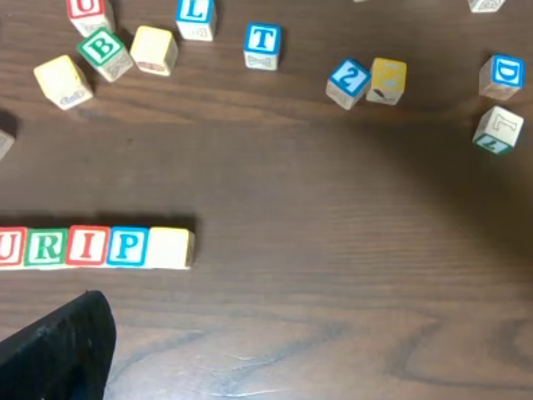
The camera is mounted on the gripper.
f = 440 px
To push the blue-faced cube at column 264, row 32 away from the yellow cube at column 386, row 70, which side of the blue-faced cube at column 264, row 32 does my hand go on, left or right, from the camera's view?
right
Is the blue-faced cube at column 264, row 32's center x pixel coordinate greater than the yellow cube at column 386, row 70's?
no
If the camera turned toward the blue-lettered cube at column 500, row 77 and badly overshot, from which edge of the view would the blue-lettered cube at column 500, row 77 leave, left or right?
left
